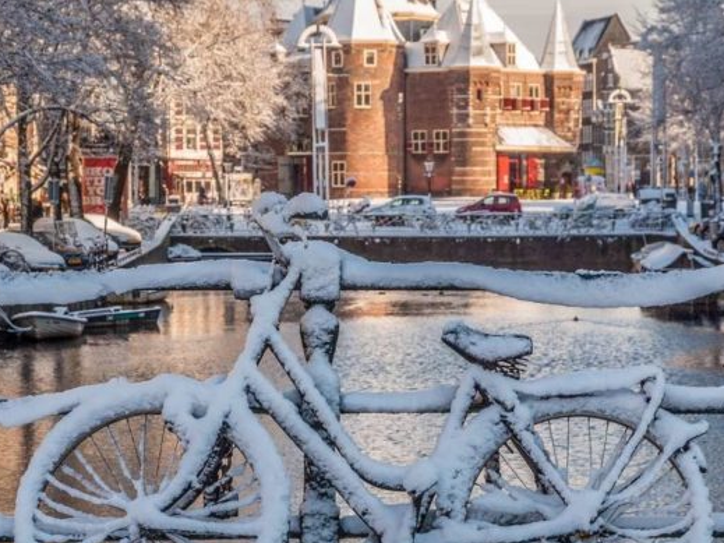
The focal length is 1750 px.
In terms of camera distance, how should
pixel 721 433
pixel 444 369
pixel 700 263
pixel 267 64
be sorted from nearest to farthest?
pixel 721 433 → pixel 444 369 → pixel 700 263 → pixel 267 64

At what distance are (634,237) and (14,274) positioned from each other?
6148 cm

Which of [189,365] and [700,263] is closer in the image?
[189,365]

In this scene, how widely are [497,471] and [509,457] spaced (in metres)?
0.85

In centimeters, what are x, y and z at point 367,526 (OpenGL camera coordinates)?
(2, -83, -567)

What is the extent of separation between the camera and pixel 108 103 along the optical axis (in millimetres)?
43840

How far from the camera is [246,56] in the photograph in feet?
190

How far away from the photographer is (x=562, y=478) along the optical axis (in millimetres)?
5738

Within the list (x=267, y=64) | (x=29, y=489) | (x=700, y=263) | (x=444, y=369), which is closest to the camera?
(x=29, y=489)

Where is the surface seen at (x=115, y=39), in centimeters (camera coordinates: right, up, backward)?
(-583, 547, -4167)

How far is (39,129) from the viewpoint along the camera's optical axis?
2359 inches

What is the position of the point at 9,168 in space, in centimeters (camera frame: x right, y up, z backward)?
(-1394, 407, -6968)

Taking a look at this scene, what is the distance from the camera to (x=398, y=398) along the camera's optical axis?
5.81m

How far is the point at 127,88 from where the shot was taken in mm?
41609

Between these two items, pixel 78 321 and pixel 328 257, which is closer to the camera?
pixel 328 257

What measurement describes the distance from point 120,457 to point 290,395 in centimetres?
77

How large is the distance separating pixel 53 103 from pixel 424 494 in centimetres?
3418

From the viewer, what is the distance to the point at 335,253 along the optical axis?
5.88 metres

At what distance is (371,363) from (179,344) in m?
6.00

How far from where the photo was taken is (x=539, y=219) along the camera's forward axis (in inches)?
2864

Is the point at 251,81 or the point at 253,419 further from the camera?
the point at 251,81

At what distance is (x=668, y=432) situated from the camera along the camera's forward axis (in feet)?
18.6

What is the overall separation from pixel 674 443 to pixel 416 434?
13.6m
